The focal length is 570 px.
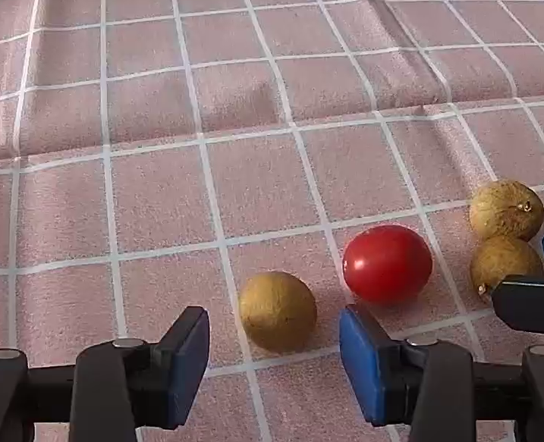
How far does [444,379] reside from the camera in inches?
3.54

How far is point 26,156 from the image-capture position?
0.218 m

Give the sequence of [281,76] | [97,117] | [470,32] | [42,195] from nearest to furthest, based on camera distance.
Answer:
[42,195], [97,117], [281,76], [470,32]

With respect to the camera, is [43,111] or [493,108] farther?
[493,108]

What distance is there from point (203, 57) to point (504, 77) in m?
0.149

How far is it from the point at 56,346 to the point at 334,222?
0.109 meters

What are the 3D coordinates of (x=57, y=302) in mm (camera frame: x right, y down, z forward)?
(-73, 29, 183)

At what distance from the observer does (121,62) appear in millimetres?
251

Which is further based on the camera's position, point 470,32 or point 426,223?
point 470,32

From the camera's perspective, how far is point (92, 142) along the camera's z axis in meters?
0.223

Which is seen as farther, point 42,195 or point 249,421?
point 42,195

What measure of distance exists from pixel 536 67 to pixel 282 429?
0.225 m

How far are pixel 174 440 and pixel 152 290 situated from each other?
5.2cm

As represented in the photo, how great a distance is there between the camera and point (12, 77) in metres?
0.242

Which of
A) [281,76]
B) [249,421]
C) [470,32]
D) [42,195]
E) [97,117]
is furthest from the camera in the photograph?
[470,32]

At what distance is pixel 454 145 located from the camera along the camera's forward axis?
0.775ft

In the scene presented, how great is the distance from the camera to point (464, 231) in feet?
0.692

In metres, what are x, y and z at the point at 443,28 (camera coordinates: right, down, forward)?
(0.093, -0.103, 0.284)

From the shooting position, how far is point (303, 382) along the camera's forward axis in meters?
0.175

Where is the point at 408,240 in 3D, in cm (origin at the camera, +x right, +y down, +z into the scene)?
(4.5, 0.7, 18.3)

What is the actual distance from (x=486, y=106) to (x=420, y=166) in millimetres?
57

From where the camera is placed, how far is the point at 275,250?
202 millimetres

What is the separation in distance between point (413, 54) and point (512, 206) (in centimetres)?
10.7
